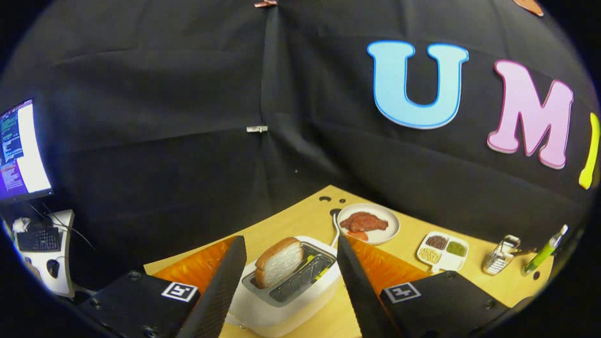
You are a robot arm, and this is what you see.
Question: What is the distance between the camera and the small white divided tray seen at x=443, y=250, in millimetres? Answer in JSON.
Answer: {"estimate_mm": 449}

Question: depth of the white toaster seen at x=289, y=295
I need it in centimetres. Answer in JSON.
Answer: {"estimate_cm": 24.8}

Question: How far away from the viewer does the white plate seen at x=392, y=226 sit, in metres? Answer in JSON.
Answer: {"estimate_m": 0.598}

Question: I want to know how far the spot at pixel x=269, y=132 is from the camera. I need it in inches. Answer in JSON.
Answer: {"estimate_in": 38.0}

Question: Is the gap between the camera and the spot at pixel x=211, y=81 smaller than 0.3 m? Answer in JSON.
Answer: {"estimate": false}

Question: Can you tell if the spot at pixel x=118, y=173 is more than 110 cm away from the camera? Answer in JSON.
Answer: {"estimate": false}

